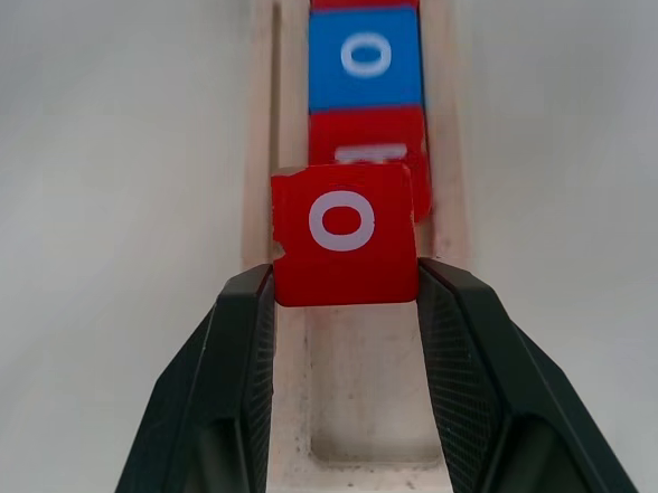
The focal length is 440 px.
depth order the spot at x=490, y=244 vs the spot at x=456, y=285 - farther: the spot at x=490, y=244
the spot at x=414, y=95 depth estimate: 0.114 m
depth of the spot at x=384, y=212: 0.096 m
depth to the spot at x=303, y=351: 0.113 m
camera depth of the spot at x=303, y=18: 0.133 m
camera range to the spot at x=495, y=224: 0.123 m
